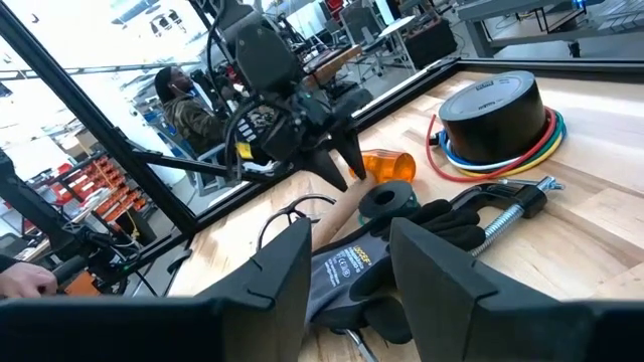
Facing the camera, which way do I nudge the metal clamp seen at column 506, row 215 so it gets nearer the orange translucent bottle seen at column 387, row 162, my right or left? right
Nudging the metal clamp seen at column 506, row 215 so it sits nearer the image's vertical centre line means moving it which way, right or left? left
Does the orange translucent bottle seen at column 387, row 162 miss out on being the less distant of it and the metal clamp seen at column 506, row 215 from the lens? yes
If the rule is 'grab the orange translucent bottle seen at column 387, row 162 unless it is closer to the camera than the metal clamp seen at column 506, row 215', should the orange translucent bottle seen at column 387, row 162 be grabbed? yes
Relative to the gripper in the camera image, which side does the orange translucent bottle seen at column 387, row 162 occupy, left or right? right
